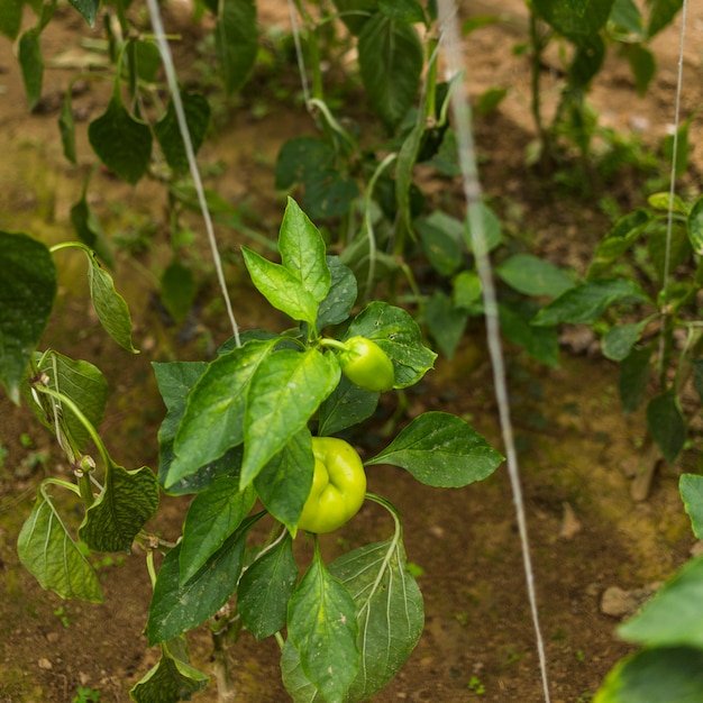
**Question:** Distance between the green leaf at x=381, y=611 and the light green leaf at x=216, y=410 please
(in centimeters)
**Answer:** 24.9

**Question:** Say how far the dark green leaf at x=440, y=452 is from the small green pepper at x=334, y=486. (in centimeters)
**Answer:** 10.6

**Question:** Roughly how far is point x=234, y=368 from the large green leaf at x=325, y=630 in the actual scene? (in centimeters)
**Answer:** 20.8

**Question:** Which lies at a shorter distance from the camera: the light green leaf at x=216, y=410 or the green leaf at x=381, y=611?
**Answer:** light green leaf

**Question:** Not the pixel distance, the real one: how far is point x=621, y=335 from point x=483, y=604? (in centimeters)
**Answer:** 31.1

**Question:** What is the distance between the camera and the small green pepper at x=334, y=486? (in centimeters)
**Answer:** 90.2

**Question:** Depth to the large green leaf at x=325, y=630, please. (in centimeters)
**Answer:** 90.8

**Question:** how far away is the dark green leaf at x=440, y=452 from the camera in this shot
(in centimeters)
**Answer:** 96.5

